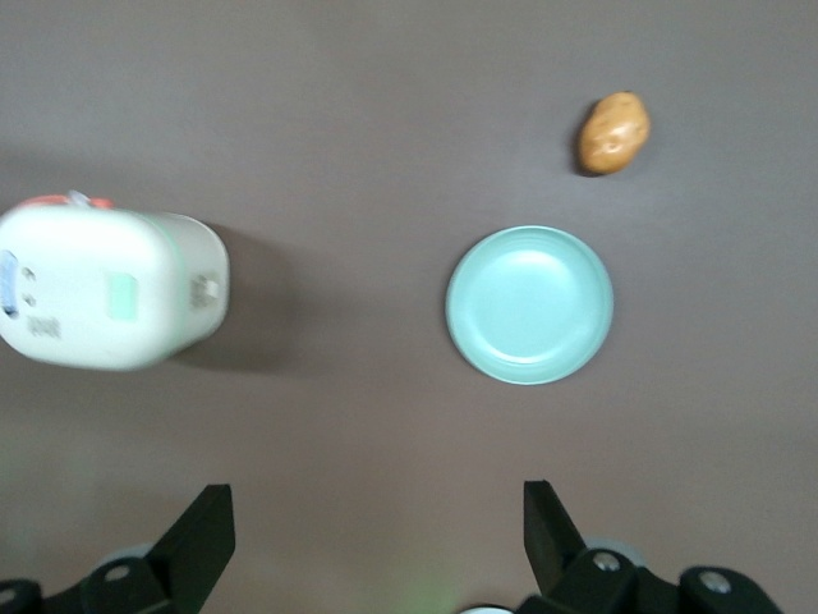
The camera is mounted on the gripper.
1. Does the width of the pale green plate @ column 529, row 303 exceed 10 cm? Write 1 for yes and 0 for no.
1
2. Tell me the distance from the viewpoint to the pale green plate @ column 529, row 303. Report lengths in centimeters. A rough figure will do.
Roughly 61 cm.
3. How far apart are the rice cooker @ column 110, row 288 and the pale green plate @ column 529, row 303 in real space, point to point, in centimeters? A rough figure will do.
45 cm
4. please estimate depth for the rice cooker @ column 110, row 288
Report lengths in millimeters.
I'd say 457 mm.
